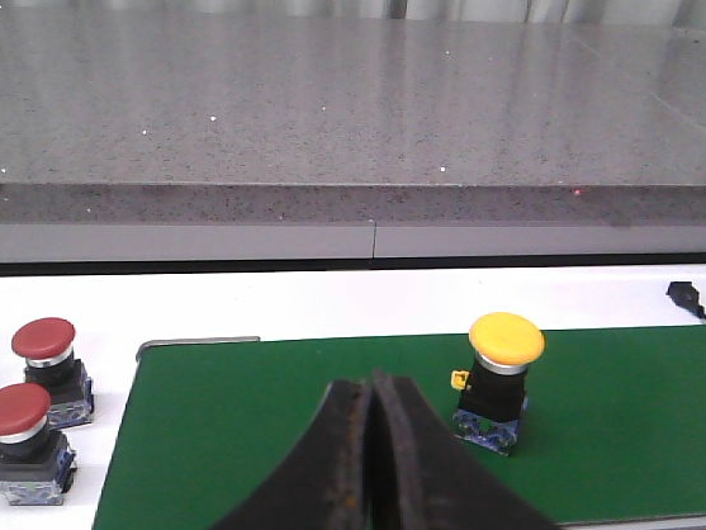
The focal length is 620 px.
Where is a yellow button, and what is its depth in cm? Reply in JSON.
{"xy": [508, 339], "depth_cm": 33.0}
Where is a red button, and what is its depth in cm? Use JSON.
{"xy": [13, 408], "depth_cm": 35.7}
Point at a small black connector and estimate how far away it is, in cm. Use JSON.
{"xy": [683, 292], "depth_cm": 59.9}
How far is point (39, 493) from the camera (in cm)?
38.3
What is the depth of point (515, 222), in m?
0.603
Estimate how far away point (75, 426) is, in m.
0.444
